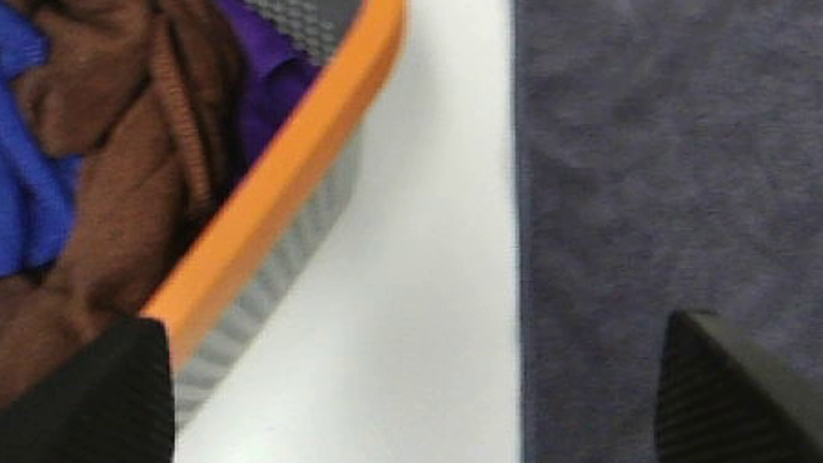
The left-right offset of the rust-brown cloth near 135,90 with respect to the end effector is 107mm left.
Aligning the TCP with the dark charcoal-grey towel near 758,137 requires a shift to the right.
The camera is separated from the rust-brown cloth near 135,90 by 357mm.
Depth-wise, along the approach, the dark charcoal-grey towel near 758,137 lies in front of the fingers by 303mm.
